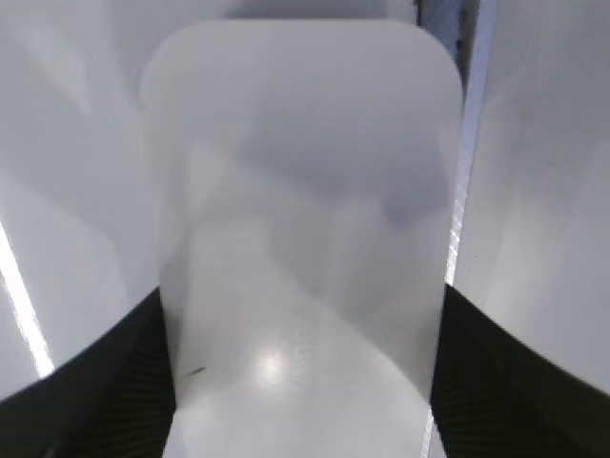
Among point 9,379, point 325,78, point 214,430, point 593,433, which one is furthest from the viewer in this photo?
point 9,379

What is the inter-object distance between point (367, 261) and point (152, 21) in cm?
8.3

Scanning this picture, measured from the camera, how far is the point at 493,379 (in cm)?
7.7

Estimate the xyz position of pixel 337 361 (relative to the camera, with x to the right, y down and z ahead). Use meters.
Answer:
(0.007, 0.035, 0.111)

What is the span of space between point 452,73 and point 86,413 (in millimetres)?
84

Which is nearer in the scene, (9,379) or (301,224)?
(301,224)

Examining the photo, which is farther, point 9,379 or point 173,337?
point 9,379

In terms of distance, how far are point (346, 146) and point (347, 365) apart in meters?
0.052

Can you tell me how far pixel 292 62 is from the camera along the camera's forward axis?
90 millimetres

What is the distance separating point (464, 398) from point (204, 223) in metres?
0.062

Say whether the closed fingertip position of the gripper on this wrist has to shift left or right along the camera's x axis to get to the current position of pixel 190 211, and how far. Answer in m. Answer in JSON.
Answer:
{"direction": "left", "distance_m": 0.024}

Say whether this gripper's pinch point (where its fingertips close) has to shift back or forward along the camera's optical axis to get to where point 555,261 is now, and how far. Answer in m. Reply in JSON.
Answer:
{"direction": "forward", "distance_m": 0.053}

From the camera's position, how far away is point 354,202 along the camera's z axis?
0.099 meters

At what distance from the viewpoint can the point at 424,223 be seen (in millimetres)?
100

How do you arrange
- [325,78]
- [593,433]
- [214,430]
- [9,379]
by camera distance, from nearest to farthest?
1. [593,433]
2. [325,78]
3. [214,430]
4. [9,379]

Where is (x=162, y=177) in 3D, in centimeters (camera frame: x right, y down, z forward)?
(-3.0, -0.7, 9.6)

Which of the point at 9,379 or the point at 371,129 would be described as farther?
the point at 9,379

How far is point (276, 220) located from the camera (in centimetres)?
10.0

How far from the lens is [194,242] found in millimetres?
101

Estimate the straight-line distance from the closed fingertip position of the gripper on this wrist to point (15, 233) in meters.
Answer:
0.102

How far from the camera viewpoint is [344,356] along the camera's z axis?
4.34 inches

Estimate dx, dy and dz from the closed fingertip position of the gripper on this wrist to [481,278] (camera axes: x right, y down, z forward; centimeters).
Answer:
(6.6, -0.1, 5.3)

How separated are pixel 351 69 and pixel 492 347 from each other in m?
0.058

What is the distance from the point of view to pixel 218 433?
0.116 m

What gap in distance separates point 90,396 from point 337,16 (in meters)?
0.096

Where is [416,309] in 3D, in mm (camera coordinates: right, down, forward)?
(24, 22, 105)

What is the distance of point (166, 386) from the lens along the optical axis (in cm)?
10.1
